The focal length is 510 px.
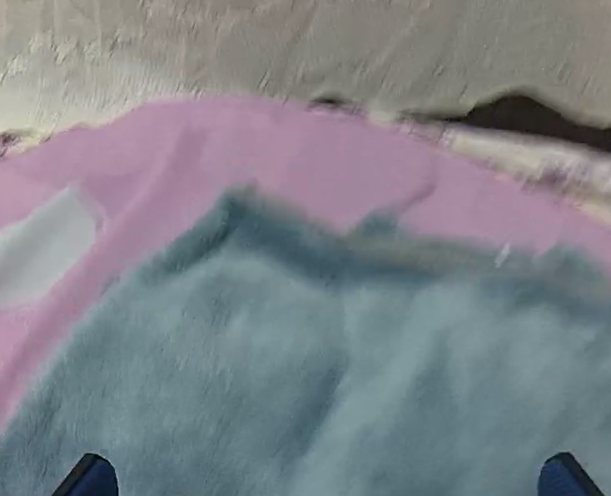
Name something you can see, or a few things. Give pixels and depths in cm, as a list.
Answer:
- blue fleece garment (377, 420): 16.0 cm

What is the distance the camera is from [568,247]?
263 millimetres

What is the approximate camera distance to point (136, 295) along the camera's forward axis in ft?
0.644

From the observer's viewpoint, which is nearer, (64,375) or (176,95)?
(64,375)

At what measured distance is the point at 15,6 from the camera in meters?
0.673

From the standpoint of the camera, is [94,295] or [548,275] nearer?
[548,275]

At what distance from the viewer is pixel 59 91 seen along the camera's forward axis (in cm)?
68.4

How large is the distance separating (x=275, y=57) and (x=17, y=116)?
0.415 m

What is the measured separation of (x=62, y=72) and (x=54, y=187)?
0.343m

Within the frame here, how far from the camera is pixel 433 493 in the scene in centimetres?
13.3

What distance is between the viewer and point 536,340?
0.189 m

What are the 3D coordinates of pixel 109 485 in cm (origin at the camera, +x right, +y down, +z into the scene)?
(-4.6, 5.3, 10.2)

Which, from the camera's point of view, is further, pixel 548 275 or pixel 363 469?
pixel 548 275

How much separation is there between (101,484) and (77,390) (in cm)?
6.4

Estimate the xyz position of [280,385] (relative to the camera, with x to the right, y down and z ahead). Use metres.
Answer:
(-0.009, 0.048, 0.173)

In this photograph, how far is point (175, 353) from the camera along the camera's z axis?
0.178m

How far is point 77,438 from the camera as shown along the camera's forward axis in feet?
0.459

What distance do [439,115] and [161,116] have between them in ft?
1.047
